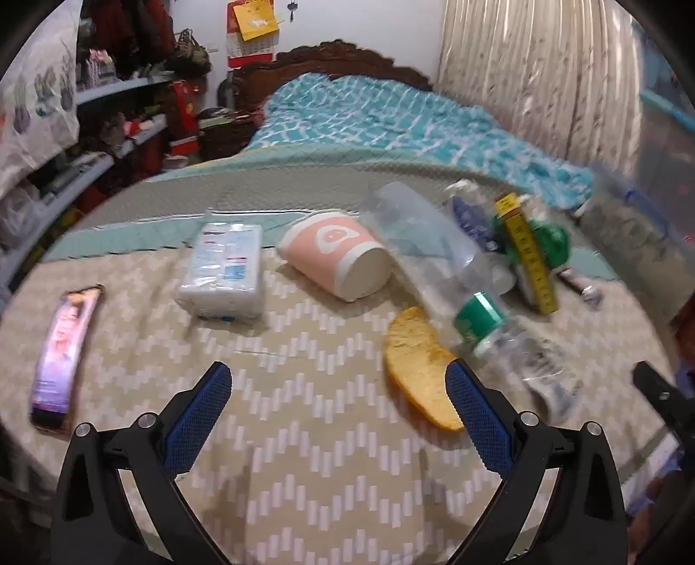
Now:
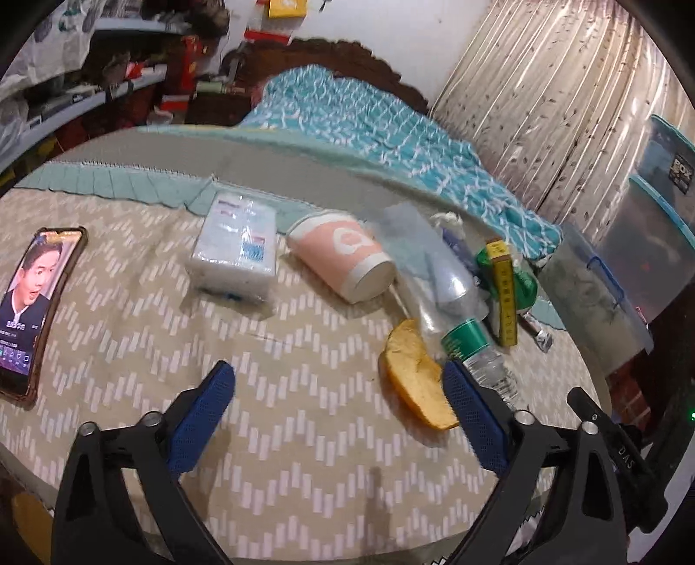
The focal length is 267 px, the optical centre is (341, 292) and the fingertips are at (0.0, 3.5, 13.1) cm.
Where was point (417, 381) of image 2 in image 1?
[430, 375]
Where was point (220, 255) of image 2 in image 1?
[206, 282]
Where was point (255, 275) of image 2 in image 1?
[237, 294]
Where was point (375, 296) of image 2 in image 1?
[378, 288]
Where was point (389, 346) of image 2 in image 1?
[389, 340]
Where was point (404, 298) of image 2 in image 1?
[408, 284]
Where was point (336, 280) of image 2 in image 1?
[328, 281]
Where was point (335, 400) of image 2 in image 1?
[331, 407]
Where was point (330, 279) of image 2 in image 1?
[323, 281]
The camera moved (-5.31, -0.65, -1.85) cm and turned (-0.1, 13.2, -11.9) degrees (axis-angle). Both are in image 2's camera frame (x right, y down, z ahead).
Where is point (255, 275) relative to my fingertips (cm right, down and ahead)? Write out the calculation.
Same point in image 1: (237, 294)
Lens distortion: small
With the camera's turn undone = (237, 294) rotated by (0.1, -13.2, 11.9) degrees = (160, 263)
Disparity in x = 160 − 255 = -95 px
Pixels from centre = 160 − 341 = -181 px
Depth = (focal length × move right − pixels from centre × move ahead) / disparity = (267 × (-5.31) − (-181) × (-1.85)) / (-95) = (-1417.77 − 334.85) / (-95) = -1752.62 / (-95) = 18.4 cm
Right of the camera ≈ -6.2 cm
Down from the camera ≈ -1.2 cm
From the fingertips = (right, down, depth) − fingertips = (-6.2, -1.2, 18.4) − (0.0, 3.5, 13.1) = (-6.2, -4.7, 5.3) cm
Between the fingers? no
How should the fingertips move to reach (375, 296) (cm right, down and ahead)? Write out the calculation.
Same point in image 1: (378, 288)
Lens distortion: small
With the camera's turn undone = (378, 288) rotated by (0.1, -13.2, 11.9) degrees = (317, 289)
Disparity in x = 317 − 375 = -58 px
Pixels from centre = 317 − 341 = -24 px
Depth = (focal length × move right − pixels from centre × move ahead) / disparity = (267 × (-5.31) − (-24) × (-1.85)) / (-58) = (-1417.77 − 44.4) / (-58) = -1462.17 / (-58) = 25.2 cm
Right of the camera = (x − centre x) × depth / focal length = (375 − 341) × 25.2 / 267 = 3.2 cm
Down from the camera = (y − centre y) × depth / focal length = (296 − 292) × 25.2 / 267 = 0.4 cm
From the fingertips = (right, down, depth) − fingertips = (3.2, 0.4, 25.2) − (0.0, 3.5, 13.1) = (3.2, -3.1, 12.1) cm
Between the fingers? no
